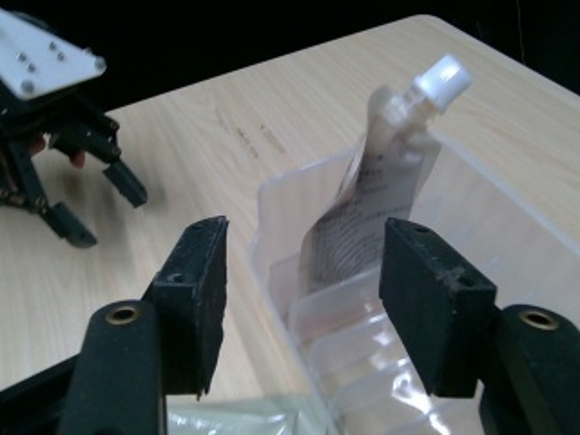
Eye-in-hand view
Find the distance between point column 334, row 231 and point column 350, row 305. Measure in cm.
Approx. 6.9 centimetres.
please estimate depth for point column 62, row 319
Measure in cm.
Approx. 28.1 centimetres.
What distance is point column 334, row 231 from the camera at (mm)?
Approx. 194 millimetres.
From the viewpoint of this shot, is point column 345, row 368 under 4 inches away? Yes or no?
No.
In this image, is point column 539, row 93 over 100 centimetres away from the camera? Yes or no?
No.
